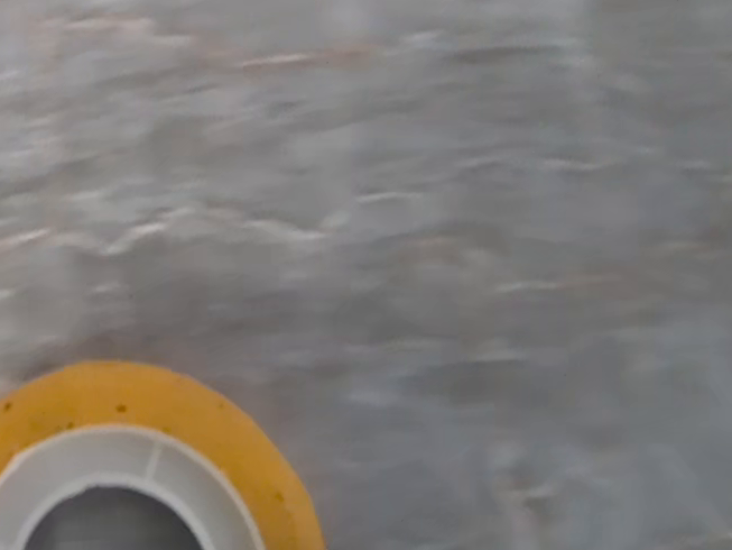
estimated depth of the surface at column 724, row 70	12.3 centimeters
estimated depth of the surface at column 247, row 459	9.7 centimeters
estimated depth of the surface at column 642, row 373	11.9 centimeters
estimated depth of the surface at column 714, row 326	12.2 centimeters
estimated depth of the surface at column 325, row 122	10.8 centimeters
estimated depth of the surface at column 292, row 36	10.7 centimeters
